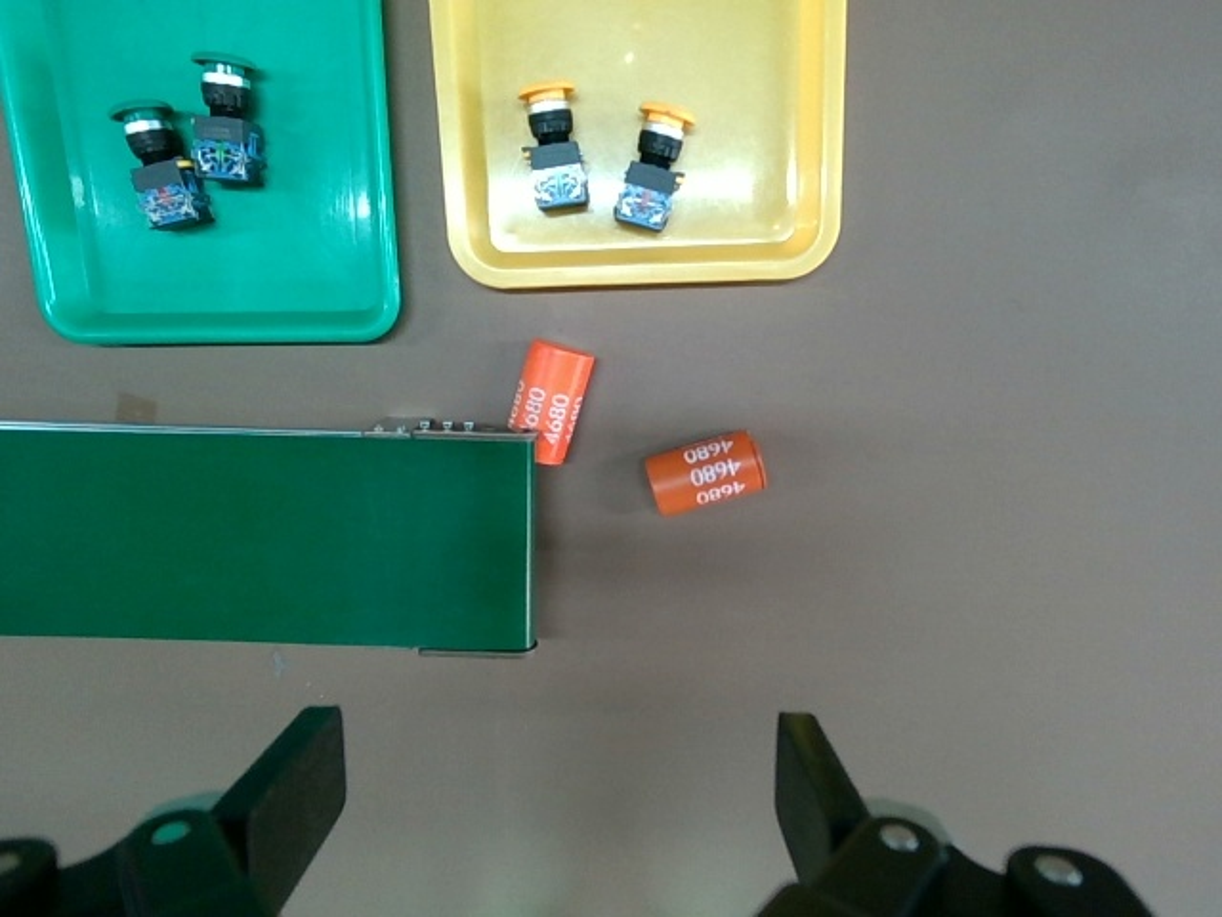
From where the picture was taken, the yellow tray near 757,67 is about 50 centimeters away.
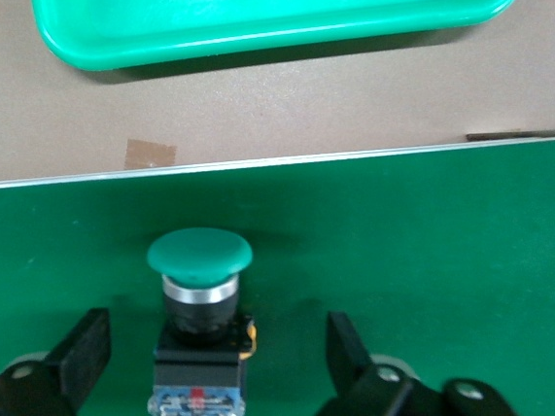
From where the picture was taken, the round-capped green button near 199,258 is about 14 centimeters away.
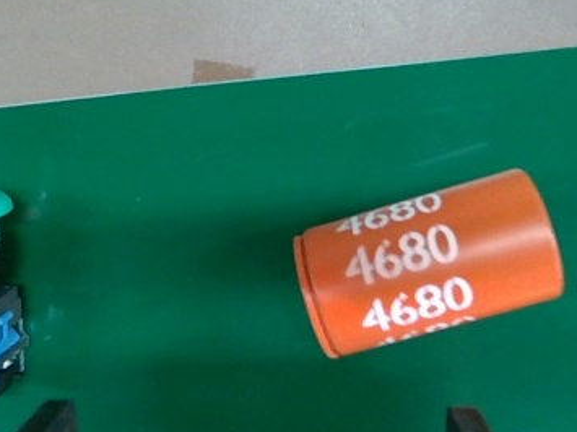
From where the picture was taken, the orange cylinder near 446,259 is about 19 centimeters away.
